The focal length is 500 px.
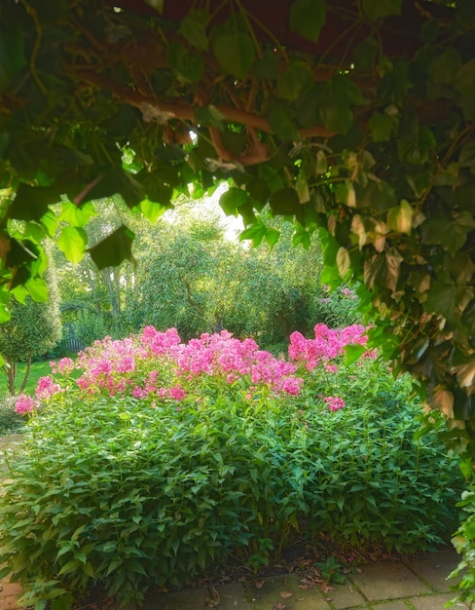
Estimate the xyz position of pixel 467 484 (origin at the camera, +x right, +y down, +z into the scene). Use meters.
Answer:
(1.29, 1.01, 2.79)

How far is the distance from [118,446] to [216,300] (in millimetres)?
8873

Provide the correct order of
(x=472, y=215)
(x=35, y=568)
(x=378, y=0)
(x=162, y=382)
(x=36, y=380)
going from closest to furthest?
(x=378, y=0)
(x=472, y=215)
(x=35, y=568)
(x=162, y=382)
(x=36, y=380)

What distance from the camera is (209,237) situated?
14.5 meters

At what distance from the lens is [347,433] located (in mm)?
2941

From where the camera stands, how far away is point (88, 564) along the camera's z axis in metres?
2.32

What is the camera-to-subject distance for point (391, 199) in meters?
0.89

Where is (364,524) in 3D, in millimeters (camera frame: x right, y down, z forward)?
(690, 1193, 2703)

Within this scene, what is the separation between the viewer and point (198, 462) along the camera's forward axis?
2697 mm

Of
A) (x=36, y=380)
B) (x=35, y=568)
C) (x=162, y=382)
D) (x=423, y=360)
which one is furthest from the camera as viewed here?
(x=36, y=380)

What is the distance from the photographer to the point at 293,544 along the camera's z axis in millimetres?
2873

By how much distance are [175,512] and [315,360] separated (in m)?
1.61

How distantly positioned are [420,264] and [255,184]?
383mm

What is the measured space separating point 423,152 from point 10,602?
280 cm

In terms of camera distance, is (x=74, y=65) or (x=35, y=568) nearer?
(x=74, y=65)

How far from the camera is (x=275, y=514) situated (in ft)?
9.11

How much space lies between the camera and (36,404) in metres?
3.48

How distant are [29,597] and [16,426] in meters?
4.76

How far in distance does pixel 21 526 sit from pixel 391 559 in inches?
78.6

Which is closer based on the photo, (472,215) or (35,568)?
(472,215)

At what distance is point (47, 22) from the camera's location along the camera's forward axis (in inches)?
26.8

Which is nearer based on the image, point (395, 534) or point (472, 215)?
point (472, 215)

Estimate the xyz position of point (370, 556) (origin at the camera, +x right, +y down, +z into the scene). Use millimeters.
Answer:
(747, 1416, 2799)
